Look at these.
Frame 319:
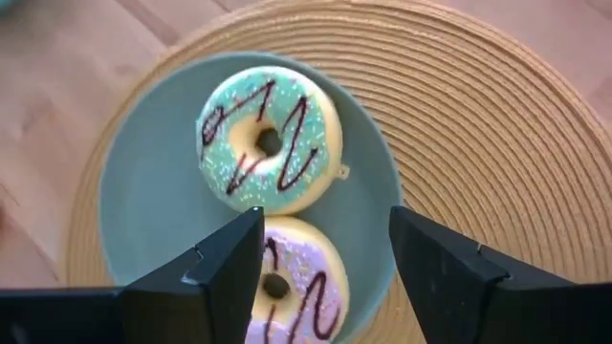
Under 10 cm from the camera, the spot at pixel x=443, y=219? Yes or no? no
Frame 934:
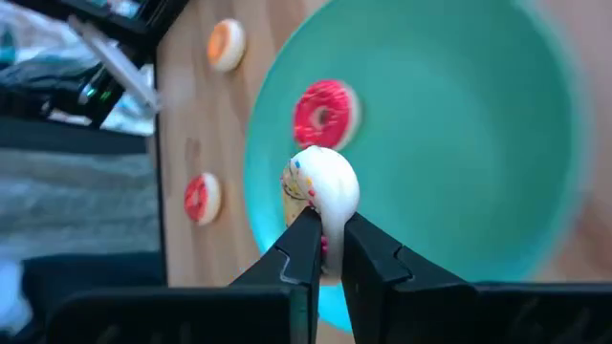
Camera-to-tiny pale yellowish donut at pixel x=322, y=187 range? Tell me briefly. I'd estimate 9.8 cm.
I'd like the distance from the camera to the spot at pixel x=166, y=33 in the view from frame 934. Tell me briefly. 44.1 cm from the camera.
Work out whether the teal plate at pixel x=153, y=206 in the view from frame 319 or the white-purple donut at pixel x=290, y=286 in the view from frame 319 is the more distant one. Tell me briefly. The teal plate is the more distant one.
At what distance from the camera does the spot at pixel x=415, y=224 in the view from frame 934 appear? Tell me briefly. Maybe 16.6 cm.
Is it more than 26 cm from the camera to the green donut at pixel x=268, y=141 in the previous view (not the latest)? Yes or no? no
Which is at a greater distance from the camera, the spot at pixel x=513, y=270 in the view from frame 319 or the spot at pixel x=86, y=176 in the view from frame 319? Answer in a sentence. The spot at pixel x=86, y=176 in the view from frame 319 is the more distant one.
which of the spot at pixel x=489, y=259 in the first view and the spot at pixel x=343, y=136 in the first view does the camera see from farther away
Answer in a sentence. The more distant is the spot at pixel x=343, y=136 in the first view.
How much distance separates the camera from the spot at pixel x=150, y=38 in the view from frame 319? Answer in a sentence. The camera is 21.1 cm from the spot at pixel x=150, y=38 in the view from frame 319.
